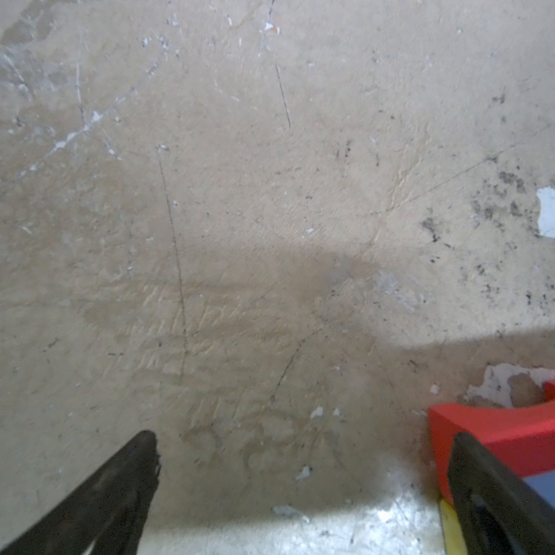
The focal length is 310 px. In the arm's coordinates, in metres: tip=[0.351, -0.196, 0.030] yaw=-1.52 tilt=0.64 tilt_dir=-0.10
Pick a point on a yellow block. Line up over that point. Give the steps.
Yellow block: pixel (452, 538)
Going straight down, the gripper lands at: (294, 434)
Offset right in the image ≈ 0.056 m
Offset up in the image ≈ -0.034 m
Image right, in the arm's axes = (cos(yaw), sin(yaw)) = (cos(-1.52), sin(-1.52)) = (0.051, -0.999)
Image up, in the arm's axes = (-sin(yaw), cos(yaw)) = (0.999, 0.051)
Move = offset right · image right + offset up · image up = 0.056 · (0.051, -0.999) + (-0.034) · (0.999, 0.051) = (-0.031, -0.058) m
Goal = tip + move = (0.351, -0.196) + (-0.031, -0.058) = (0.320, -0.254) m
Length of the move = √((-0.031)² + (-0.058)²) = 0.066 m
Lined up to begin with (within 0.02 m)? 0.066 ≥ 0.02, so no
